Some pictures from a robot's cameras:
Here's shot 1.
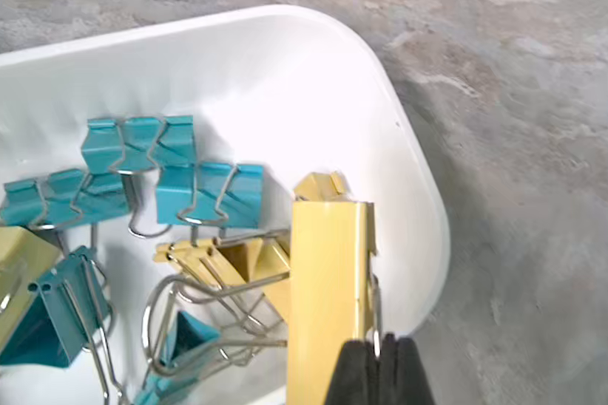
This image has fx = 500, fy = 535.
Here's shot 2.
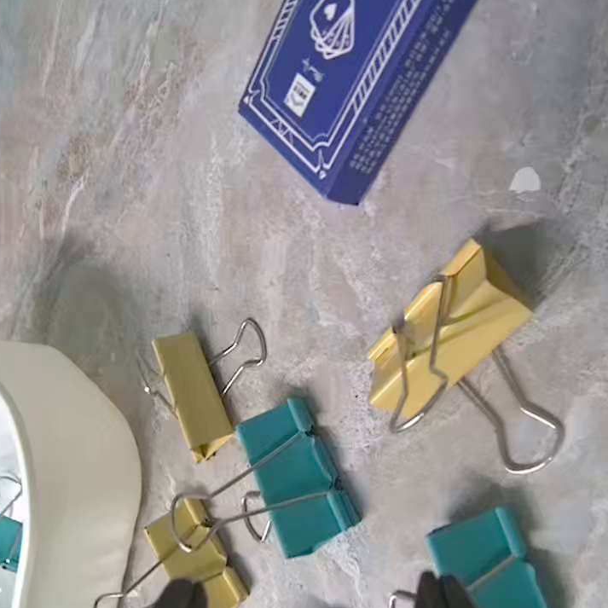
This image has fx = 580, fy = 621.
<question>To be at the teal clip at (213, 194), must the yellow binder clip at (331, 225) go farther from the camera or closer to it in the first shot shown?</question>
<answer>farther</answer>
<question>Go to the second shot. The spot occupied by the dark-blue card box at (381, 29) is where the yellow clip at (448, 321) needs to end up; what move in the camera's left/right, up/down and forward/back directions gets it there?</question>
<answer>left 2.0 centimetres, up 8.7 centimetres and forward 0.6 centimetres</answer>
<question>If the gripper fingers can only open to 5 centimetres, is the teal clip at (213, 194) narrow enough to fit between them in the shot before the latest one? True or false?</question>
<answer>true</answer>
